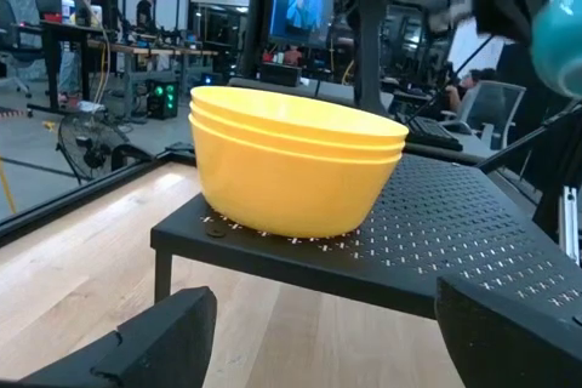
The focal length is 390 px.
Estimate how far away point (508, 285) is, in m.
0.195
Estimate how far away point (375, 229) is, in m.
0.237
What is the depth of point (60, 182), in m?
2.799
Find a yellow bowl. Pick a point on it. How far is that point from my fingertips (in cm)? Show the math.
Where the fingertips would meet: pixel (322, 290), depth ≈ 11.0 cm
Yellow bowl: pixel (291, 194), depth ≈ 19.1 cm
Ahead = object depth − fingertip depth = 19.1 − 11.0 = 8.1 cm
Right of the fingertips ≈ -0.7 cm
Down from the fingertips ≈ -3.2 cm
Total distance = √(ahead² + right² + down²) = √(8.1² + (-0.7)² + (-3.2)²) = 8.7 cm
